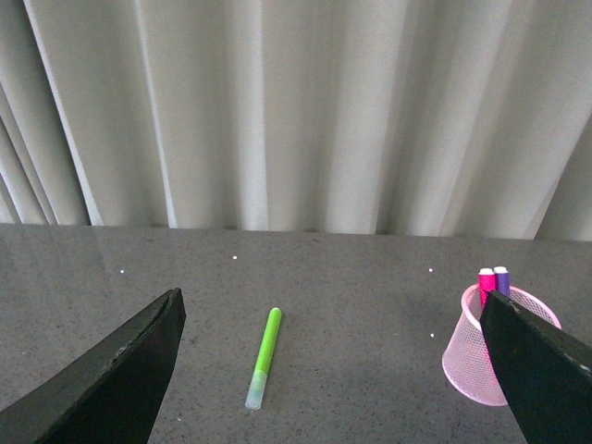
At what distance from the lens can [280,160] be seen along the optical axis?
584mm

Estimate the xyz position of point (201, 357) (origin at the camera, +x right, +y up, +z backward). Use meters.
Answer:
(-0.108, -0.148, -0.419)

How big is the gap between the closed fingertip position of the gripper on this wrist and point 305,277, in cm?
45.2

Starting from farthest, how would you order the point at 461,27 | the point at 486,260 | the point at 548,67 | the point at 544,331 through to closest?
the point at 486,260
the point at 548,67
the point at 461,27
the point at 544,331

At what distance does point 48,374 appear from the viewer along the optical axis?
39.5 centimetres

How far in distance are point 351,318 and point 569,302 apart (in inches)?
12.82

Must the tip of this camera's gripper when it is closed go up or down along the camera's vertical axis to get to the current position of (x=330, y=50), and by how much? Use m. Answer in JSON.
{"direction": "up", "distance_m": 0.271}

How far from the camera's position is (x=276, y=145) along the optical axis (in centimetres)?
56.7

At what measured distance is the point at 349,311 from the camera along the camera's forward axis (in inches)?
19.38

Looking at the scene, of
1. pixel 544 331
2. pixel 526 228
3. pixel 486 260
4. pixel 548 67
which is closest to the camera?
pixel 544 331

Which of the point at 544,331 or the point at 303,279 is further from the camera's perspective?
the point at 303,279

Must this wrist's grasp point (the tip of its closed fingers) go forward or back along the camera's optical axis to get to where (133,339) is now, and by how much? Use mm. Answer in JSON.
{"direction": "back", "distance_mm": 25}

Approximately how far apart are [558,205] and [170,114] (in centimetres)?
68.2

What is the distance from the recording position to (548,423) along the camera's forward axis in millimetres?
77

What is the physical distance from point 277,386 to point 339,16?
0.466 metres

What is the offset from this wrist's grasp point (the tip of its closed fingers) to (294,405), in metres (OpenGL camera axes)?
(-0.011, -0.159, -0.271)

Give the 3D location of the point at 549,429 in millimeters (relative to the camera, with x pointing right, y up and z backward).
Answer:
(53, -42, -77)

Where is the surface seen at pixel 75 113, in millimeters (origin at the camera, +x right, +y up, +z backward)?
(-318, 165, -526)

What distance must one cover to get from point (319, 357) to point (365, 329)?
0.076 metres

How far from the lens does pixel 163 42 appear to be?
484 millimetres

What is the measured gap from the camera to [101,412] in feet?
0.214

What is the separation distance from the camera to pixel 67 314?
472mm

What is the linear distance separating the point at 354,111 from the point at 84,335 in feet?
1.534

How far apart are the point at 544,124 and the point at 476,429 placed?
0.461m

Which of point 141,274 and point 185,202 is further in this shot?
point 185,202

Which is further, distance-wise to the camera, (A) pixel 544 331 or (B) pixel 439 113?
(B) pixel 439 113

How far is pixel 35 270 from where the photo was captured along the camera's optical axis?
0.544m
